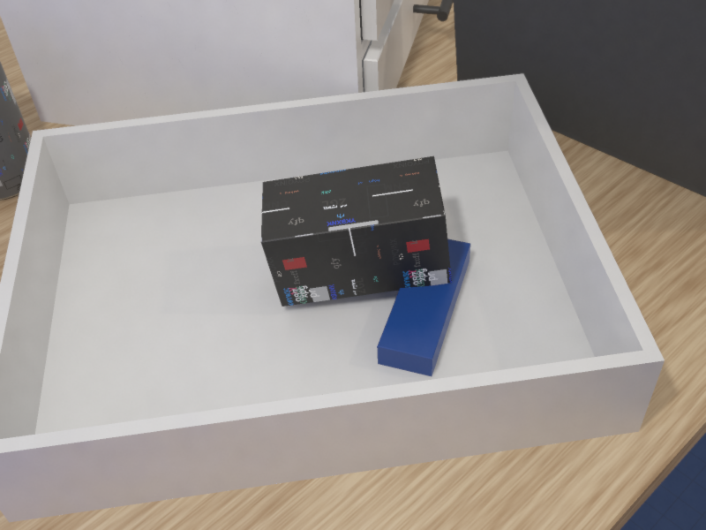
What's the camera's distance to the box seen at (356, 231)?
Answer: approx. 0.564 meters
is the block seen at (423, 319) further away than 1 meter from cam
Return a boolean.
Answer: false
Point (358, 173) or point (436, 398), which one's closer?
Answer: point (436, 398)
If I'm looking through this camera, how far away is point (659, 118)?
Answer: approx. 0.667 meters
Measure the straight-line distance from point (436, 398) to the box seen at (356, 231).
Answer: approx. 0.134 meters
